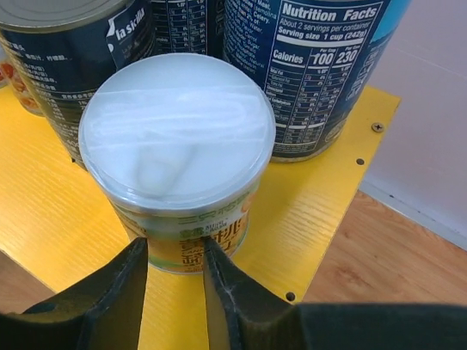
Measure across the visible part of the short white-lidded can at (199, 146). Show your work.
Real size ~ 6.6 cm
Edges: (112, 202), (268, 103)
Size in the image = sqrt((268 - 112)**2 + (202 - 103)**2) = 185 px
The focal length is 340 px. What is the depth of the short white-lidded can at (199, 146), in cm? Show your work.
Depth = focal length * real size / size in the image = 340 * 6.6 / 185 = 12.1 cm
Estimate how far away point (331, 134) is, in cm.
20.1
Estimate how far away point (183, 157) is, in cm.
11.3
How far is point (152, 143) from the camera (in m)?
0.115
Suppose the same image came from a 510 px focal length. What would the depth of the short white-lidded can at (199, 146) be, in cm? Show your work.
Depth = focal length * real size / size in the image = 510 * 6.6 / 185 = 18.2 cm
